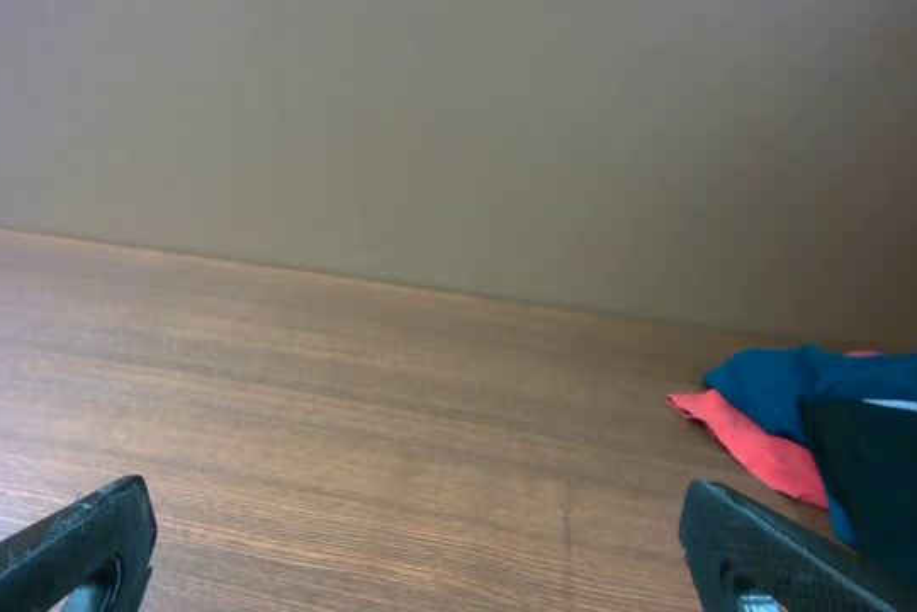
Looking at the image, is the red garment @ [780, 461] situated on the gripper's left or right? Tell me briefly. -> Right, that's it.
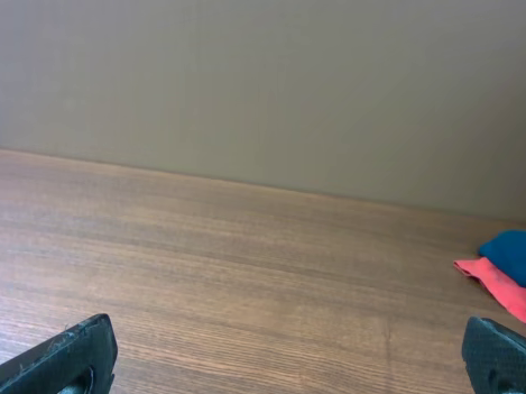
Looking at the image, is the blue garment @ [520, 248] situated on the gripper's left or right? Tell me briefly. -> Right, that's it.
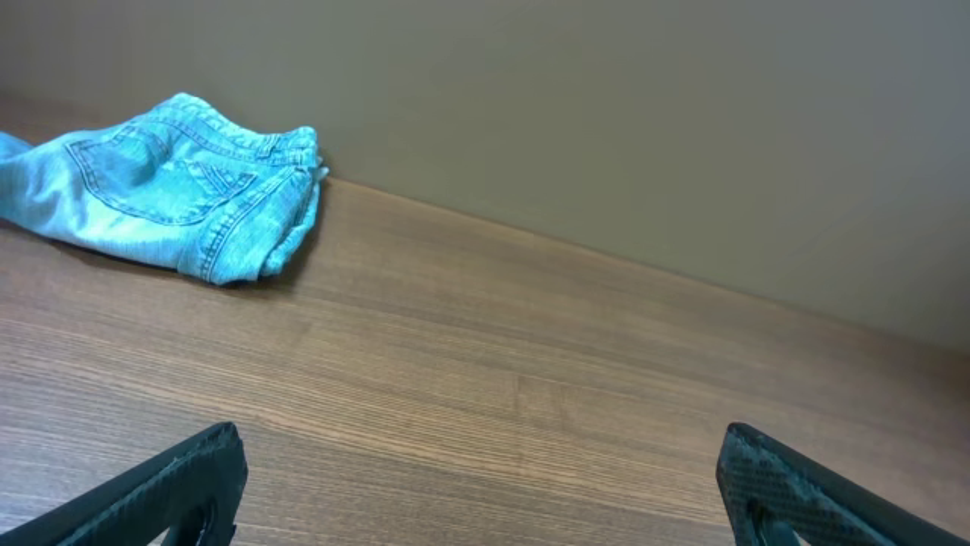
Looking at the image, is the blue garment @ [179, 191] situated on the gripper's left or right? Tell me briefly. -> Left, that's it.
